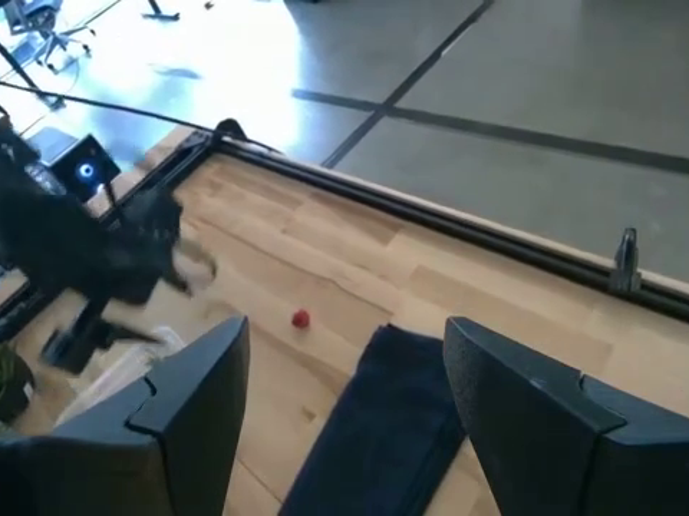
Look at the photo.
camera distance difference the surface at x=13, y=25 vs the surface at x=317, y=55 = 116 cm
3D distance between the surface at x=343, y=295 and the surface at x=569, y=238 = 125 cm
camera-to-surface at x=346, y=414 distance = 48 cm
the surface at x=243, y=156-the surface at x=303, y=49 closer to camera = the surface at x=243, y=156
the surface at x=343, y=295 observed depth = 59 cm
